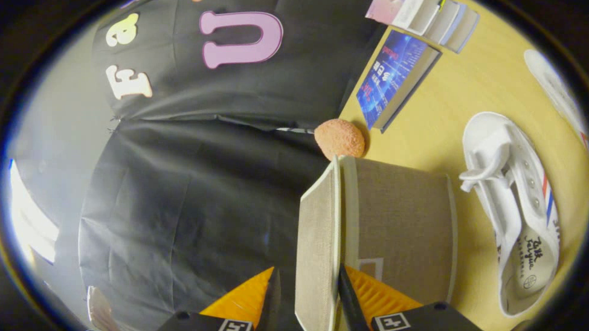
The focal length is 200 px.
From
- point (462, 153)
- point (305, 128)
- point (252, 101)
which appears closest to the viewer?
point (462, 153)

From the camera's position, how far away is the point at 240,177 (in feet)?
2.71

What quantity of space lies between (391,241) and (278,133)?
845 millimetres

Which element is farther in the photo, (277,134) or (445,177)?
(277,134)

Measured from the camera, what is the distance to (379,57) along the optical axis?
0.39 metres

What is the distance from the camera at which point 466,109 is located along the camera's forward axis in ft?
0.64

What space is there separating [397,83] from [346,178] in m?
0.29

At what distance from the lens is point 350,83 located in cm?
71.7

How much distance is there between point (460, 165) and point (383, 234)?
180 millimetres

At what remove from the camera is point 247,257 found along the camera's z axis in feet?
2.12

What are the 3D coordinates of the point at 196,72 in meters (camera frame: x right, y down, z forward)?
(-0.420, -0.472, 0.681)

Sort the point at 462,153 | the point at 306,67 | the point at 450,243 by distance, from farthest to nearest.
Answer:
the point at 306,67 → the point at 462,153 → the point at 450,243

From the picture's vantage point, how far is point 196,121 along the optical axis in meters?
0.93

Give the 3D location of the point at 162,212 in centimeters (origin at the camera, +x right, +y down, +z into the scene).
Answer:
(-57.9, 20.9, 70.1)

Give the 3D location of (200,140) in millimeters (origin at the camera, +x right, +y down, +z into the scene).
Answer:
(-474, -158, 918)

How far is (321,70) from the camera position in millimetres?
684

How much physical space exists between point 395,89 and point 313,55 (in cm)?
43.7

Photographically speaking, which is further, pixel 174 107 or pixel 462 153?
pixel 174 107

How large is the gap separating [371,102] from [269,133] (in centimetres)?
59.8

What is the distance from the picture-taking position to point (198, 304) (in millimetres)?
495

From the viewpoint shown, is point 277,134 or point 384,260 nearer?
point 384,260

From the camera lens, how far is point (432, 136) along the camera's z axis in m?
0.28

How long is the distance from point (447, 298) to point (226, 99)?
40.38 inches
